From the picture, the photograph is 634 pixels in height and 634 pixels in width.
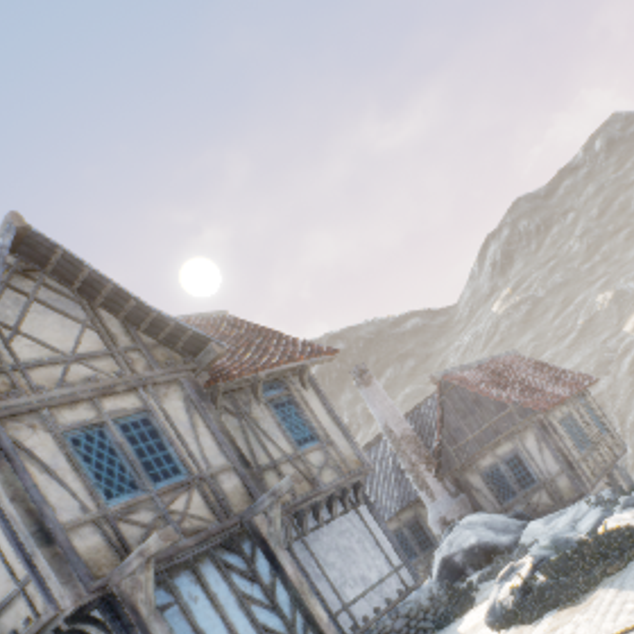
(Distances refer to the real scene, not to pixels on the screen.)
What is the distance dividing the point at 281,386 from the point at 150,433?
4.96 metres

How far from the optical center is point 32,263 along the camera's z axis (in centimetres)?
1361

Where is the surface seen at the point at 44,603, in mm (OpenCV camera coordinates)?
(-3688, 4036, 10425)

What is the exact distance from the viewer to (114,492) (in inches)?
457

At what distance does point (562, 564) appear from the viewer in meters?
10.9

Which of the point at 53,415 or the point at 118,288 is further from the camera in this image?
the point at 118,288

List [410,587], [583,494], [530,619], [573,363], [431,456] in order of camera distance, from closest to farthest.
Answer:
[530,619], [410,587], [583,494], [431,456], [573,363]

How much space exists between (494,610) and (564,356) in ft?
224

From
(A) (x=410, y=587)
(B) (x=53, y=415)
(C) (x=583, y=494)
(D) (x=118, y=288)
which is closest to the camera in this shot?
(B) (x=53, y=415)

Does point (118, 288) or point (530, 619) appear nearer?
point (530, 619)

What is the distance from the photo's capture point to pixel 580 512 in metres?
16.1

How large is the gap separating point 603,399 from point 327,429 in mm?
49615

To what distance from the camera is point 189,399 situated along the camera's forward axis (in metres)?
13.7

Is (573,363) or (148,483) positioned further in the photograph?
(573,363)

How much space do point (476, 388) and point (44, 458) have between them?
15162 millimetres

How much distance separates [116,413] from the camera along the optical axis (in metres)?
12.5

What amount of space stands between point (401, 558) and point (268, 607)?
5.68m

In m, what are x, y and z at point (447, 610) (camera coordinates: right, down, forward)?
(3.03, 6.91, 15.94)

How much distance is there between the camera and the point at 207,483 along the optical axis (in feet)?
41.6

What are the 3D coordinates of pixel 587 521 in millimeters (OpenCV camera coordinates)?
(5923, 4511, 14678)

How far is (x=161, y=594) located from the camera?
437 inches

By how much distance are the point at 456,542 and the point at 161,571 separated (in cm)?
1089

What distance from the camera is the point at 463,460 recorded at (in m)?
24.0
